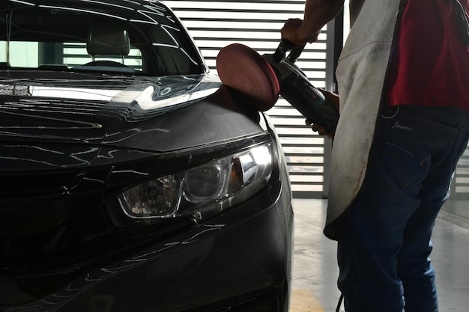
Comparing the headlight lens with the black machine body, the object at greater depth is the black machine body.
A gripper closing on the machine handle needs an opening of about 11 cm.
To fit around the black machine body, the fingers should spread 11 cm.
